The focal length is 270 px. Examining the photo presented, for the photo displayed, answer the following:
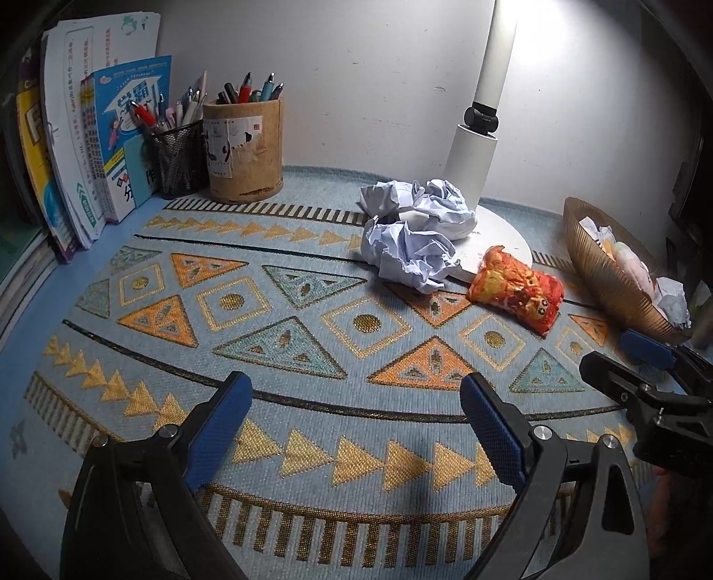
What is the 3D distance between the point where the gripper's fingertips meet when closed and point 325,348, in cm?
4.6

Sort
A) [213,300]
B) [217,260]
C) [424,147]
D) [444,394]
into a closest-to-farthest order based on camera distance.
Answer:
[444,394], [213,300], [217,260], [424,147]

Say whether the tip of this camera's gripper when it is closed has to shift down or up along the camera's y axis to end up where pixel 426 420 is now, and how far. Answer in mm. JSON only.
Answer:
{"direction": "down", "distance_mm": 36}

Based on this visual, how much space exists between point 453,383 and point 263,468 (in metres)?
0.124

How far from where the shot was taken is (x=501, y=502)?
0.348 ft

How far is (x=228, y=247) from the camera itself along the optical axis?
233 mm

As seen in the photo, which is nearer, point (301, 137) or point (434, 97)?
point (434, 97)

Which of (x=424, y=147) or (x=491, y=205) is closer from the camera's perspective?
(x=424, y=147)

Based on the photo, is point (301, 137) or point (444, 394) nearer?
point (444, 394)

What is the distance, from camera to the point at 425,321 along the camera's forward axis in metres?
0.197

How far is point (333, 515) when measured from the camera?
0.103 metres

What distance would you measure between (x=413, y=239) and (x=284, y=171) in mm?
244

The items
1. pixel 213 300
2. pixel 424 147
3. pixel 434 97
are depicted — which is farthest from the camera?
pixel 424 147

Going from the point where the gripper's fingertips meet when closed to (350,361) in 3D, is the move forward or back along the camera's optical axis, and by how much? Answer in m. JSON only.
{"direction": "forward", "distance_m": 0.037}

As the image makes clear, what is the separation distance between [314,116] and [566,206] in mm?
335

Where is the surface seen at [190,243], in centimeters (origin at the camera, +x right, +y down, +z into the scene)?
(-16.2, -5.4, 23.3)

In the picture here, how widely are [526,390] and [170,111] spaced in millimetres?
510

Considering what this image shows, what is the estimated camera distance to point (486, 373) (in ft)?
0.553

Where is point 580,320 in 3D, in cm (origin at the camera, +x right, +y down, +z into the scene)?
(24.1, 2.4, 21.6)

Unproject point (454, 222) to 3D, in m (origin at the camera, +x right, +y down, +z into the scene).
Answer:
(0.084, -0.062, 0.210)

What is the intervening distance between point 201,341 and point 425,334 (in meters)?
0.155

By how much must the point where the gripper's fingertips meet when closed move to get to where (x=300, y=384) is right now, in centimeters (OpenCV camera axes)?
(-3.1, 1.6, 2.2)

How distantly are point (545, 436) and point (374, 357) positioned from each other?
0.119 meters

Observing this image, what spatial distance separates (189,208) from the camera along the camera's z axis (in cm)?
28.0

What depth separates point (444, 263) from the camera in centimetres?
19.8

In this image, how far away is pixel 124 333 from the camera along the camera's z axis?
153 mm

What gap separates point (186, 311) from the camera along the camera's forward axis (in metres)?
0.178
